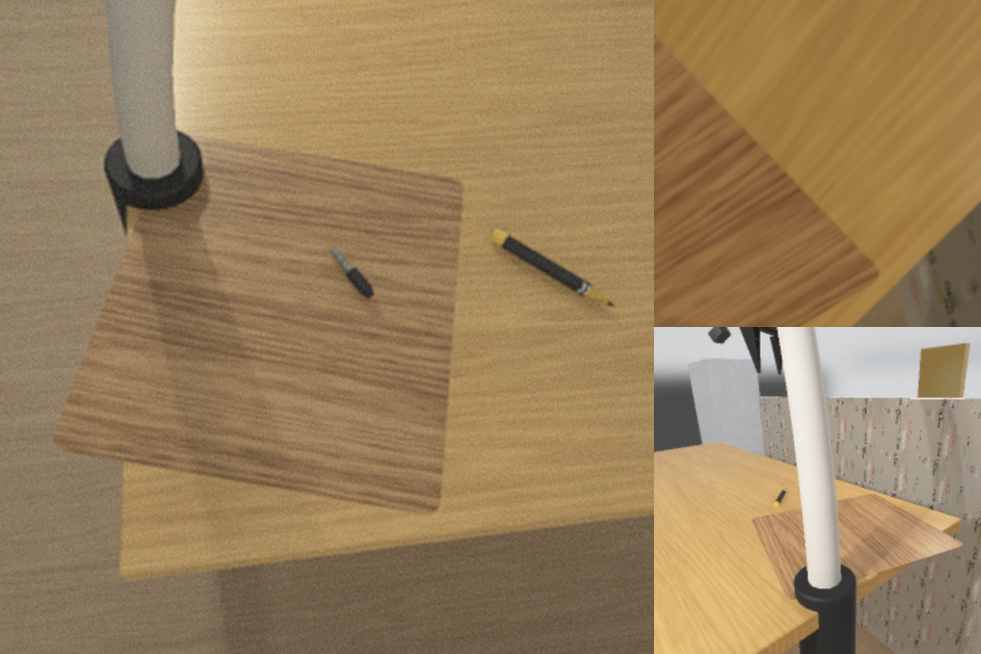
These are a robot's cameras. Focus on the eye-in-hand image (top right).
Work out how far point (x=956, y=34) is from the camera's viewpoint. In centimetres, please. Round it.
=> 42
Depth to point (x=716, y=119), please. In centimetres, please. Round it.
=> 44
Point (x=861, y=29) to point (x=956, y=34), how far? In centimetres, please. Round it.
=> 5
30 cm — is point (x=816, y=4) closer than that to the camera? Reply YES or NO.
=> NO
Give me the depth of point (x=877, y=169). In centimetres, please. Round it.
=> 47
